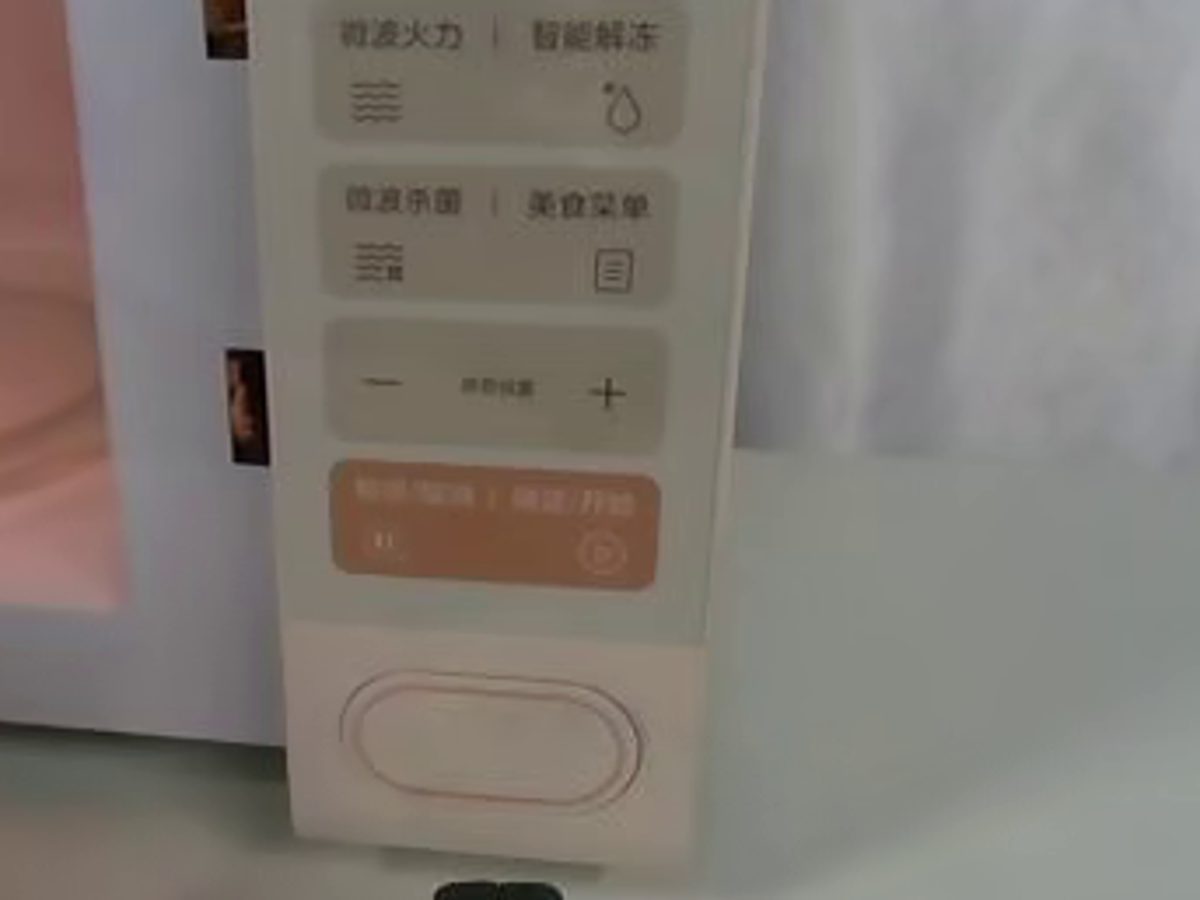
**I need the length of the pill-shaped button near (498,744). I need it in cm.**
About 5.6cm.

**Can you tell how far the pill-shaped button near (498,744) is from the camera in cm?**
About 26.5cm.

